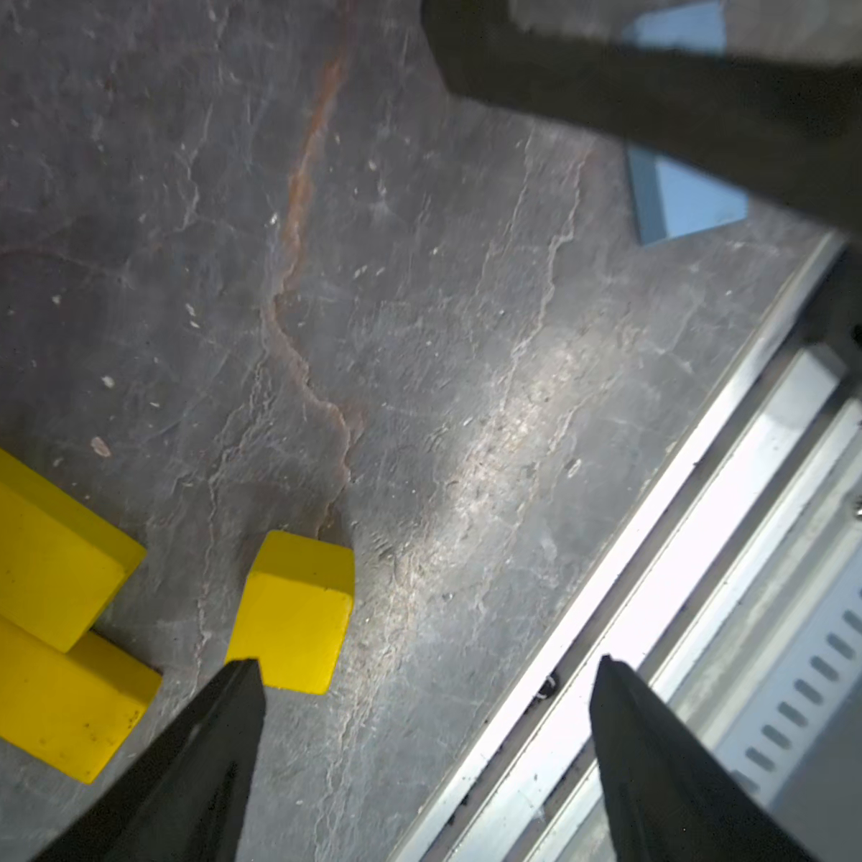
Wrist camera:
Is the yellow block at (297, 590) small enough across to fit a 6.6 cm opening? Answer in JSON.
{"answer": true}

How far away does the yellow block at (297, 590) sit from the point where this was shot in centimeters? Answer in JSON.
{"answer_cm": 13.0}

